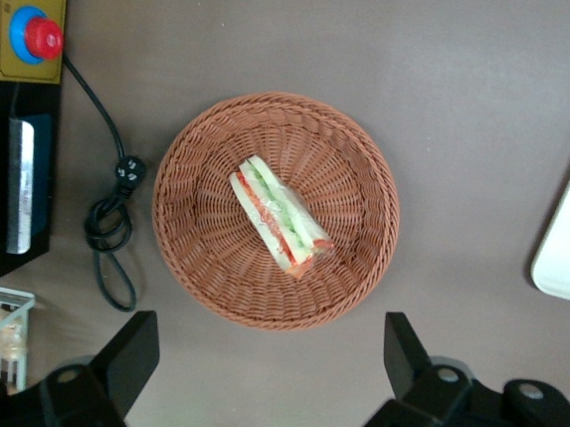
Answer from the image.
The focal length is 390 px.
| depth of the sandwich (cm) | 41.0 |
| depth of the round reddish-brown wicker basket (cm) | 50.3 |
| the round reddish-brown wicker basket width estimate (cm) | 28.9 |
